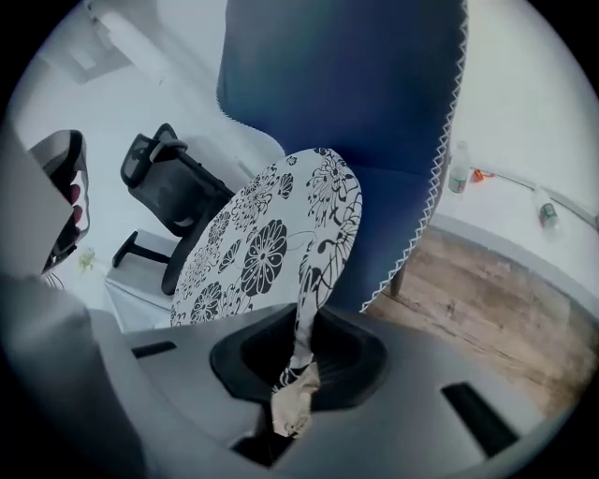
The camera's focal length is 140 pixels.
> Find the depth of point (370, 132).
Somewhere near 0.126 meters.
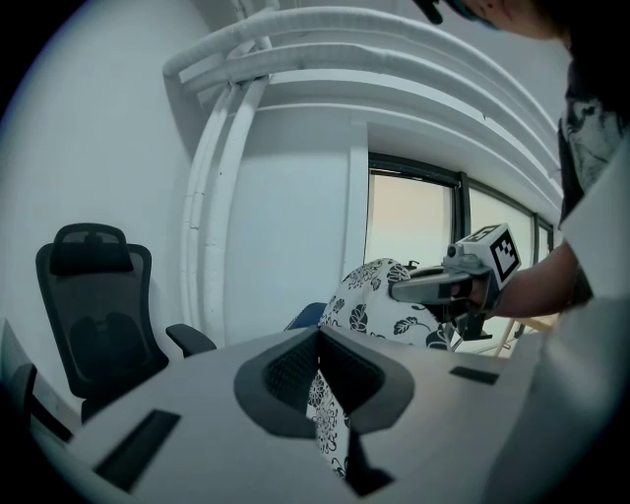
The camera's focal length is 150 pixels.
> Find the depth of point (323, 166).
Somewhere near 0.718 meters.
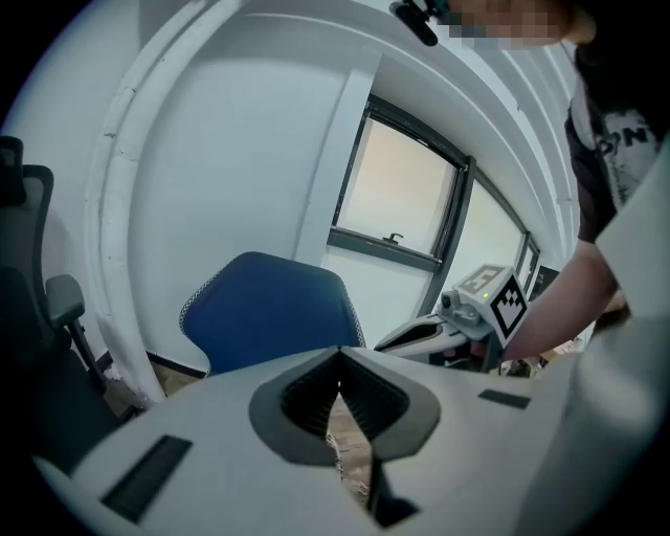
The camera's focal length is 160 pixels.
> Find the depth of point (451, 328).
Somewhere near 0.162 meters.
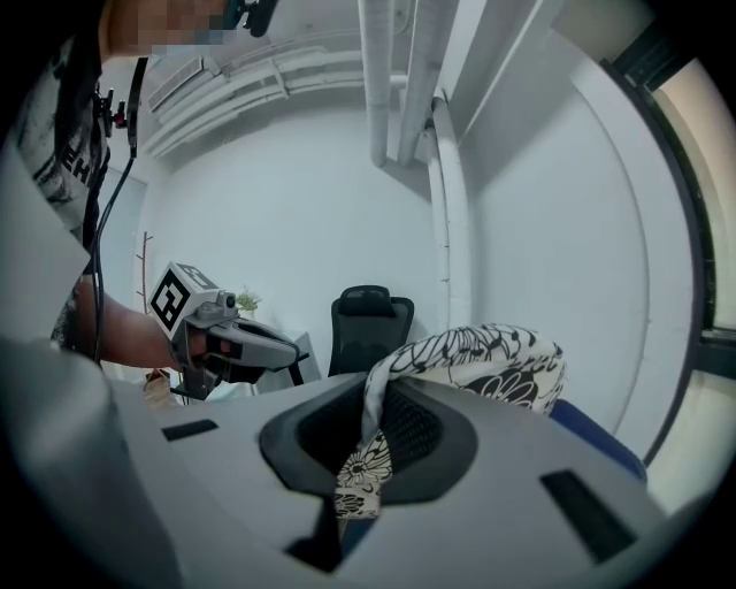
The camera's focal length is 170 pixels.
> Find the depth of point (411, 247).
Somewhere near 1.175 meters.
